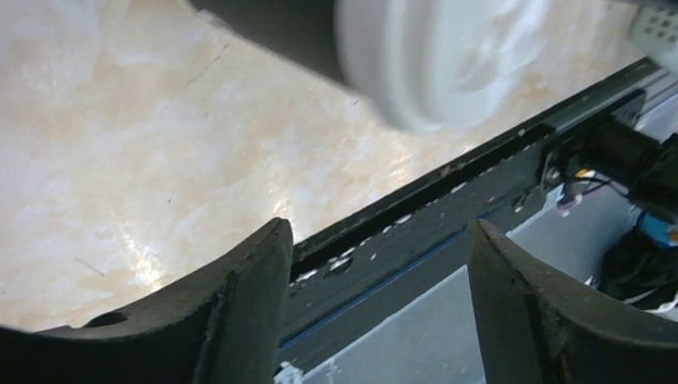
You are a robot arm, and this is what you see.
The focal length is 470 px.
* **depth of the surface at (25,38):** 7.0 inches
* **camera proximity the surface at (531,207) vs the surface at (393,261):** the surface at (393,261)
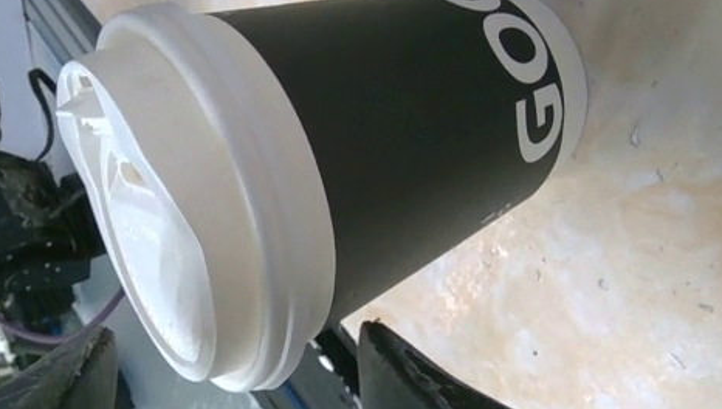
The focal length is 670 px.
* **depth of the surface at (213,250):** 4.5 inches
* **camera proximity the surface at (20,403) vs the surface at (412,197):** the surface at (20,403)
